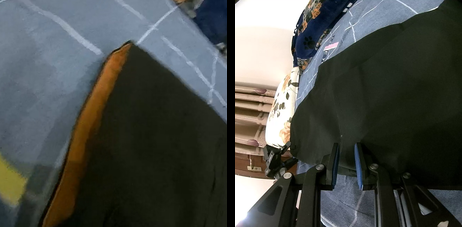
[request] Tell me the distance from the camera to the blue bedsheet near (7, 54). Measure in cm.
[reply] 13.6 cm
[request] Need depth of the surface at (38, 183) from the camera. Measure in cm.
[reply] 11.2 cm
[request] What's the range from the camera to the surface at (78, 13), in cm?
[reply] 20.0 cm
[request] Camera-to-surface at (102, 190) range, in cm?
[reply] 11.1 cm
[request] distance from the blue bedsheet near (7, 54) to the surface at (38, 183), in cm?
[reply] 9.1 cm
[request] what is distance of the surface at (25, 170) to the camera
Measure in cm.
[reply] 11.1 cm
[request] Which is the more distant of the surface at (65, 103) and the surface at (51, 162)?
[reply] the surface at (65, 103)
